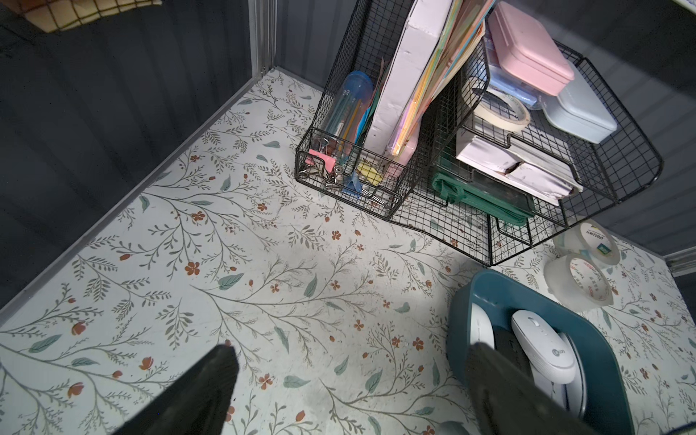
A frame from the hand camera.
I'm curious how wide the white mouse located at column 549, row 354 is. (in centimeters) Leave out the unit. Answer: 5.8
